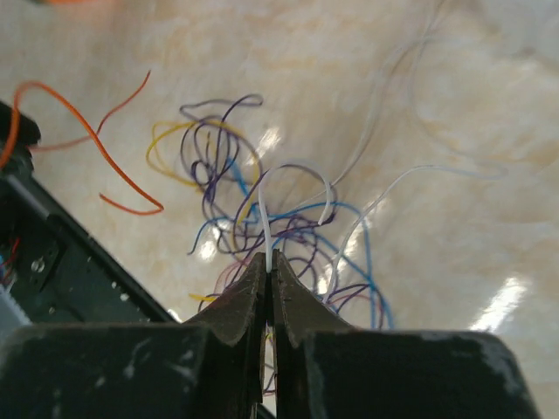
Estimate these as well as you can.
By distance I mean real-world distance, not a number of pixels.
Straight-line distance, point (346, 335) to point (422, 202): 23 cm.
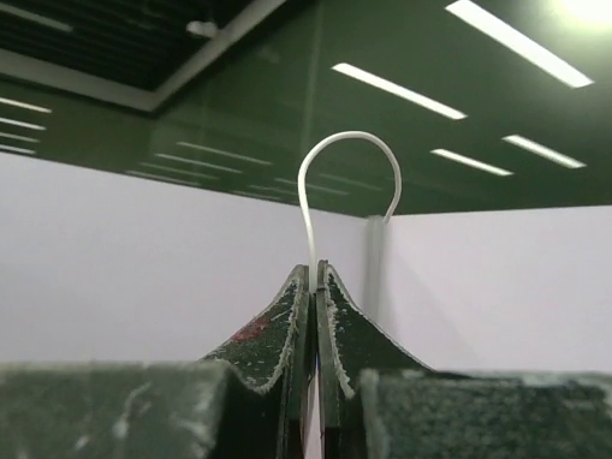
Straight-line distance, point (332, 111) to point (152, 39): 124 cm.
